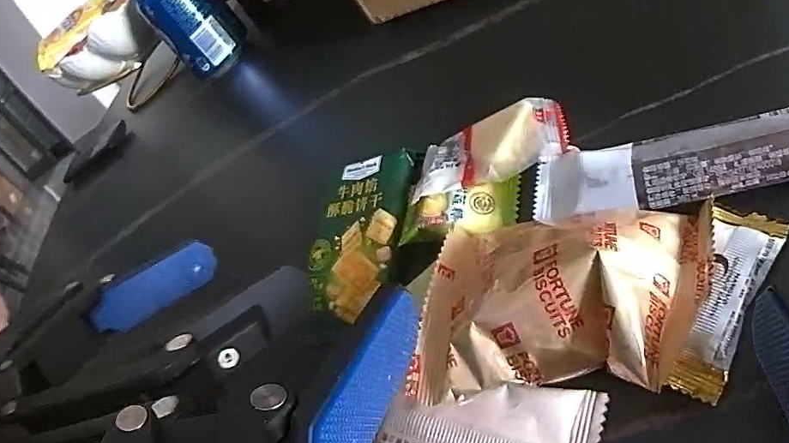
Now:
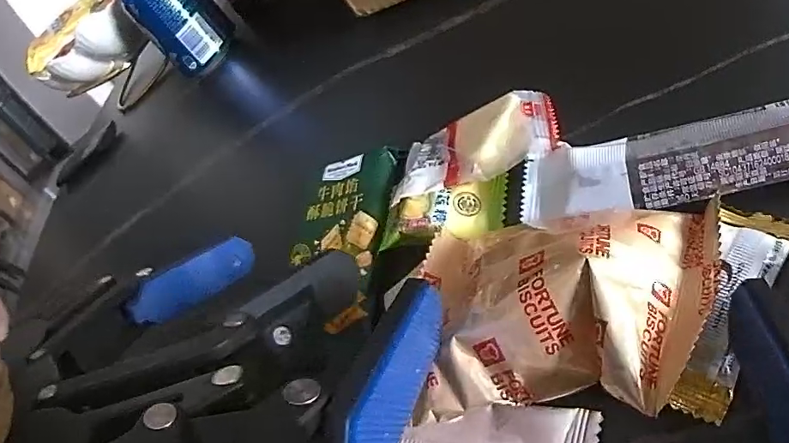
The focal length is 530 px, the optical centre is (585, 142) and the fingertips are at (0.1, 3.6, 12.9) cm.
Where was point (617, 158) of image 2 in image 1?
[623, 161]
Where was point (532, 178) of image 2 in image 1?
[544, 179]
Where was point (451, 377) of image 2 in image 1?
[469, 359]
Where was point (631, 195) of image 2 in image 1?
[636, 195]
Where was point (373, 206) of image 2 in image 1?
[392, 204]
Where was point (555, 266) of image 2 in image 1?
[567, 257]
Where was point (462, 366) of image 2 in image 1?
[480, 348]
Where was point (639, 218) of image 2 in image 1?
[641, 218]
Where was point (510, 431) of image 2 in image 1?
[523, 410]
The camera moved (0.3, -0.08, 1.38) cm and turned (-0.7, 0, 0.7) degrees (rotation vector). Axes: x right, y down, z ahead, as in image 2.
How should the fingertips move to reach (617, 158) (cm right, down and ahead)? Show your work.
In image 1: (623, 161)
Lens distortion: small
With the camera's turn undone = (623, 161) rotated by (0.7, 0, -0.7) degrees = (623, 154)
Parallax in x = 623 - 617 = 6 px, too small to triangulate
Estimated depth ≈ 15.4 cm
Right of the camera = (x - centre x) · depth / focal length = (617 - 585) · 15.4 / 530 = 0.9 cm
Down from the camera = (y - centre y) · depth / focal length = (158 - 142) · 15.4 / 530 = 0.5 cm
Offset = (right, down, depth) - fingertips = (0.9, 0.5, 15.4) - (0.1, 3.6, 12.9) = (0.8, -3.1, 2.5) cm
Would closing now pinch that exact spot? no
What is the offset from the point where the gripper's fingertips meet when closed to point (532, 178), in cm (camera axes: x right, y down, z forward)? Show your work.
In image 1: (544, 179)
Lens distortion: too large to triangulate
Estimated depth ≈ 16.6 cm
Right of the camera = (x - centre x) · depth / focal length = (532 - 585) · 16.6 / 530 = -1.7 cm
Down from the camera = (y - centre y) · depth / focal length = (178 - 142) · 16.6 / 530 = 1.1 cm
Offset = (right, down, depth) - fingertips = (-1.7, 1.1, 16.6) - (0.1, 3.6, 12.9) = (-1.8, -2.5, 3.7) cm
Would closing now pinch that exact spot? no
